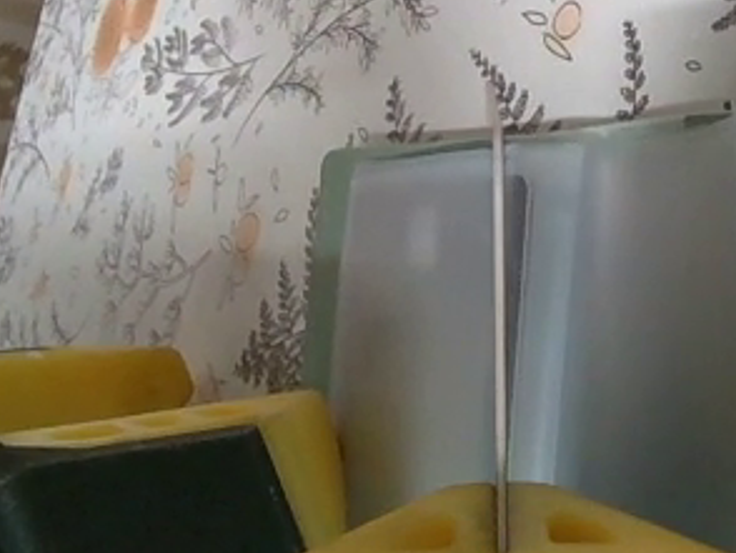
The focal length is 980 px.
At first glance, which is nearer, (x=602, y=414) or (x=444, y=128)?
(x=602, y=414)

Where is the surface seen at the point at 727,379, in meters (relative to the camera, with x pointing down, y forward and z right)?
(0.012, 0.108, 0.040)

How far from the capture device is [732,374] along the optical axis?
108 millimetres

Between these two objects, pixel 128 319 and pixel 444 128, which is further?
pixel 128 319

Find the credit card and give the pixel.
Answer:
(499, 286)

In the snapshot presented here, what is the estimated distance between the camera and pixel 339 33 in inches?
9.66

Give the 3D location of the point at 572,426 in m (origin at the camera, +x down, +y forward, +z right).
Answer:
(0.020, 0.130, 0.027)

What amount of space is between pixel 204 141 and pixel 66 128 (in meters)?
0.165

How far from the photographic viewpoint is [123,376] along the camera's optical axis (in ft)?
0.861

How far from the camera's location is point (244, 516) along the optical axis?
0.154 metres

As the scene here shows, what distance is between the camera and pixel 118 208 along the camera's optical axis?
1.205ft

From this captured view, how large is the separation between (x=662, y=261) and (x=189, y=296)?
0.201m

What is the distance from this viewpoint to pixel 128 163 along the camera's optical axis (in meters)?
0.369

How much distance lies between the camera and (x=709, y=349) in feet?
0.363

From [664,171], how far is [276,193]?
0.155 meters

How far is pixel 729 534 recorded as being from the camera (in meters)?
0.107

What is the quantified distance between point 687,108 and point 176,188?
209mm

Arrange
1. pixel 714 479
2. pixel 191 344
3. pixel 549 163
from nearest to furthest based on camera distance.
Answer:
pixel 714 479 → pixel 549 163 → pixel 191 344
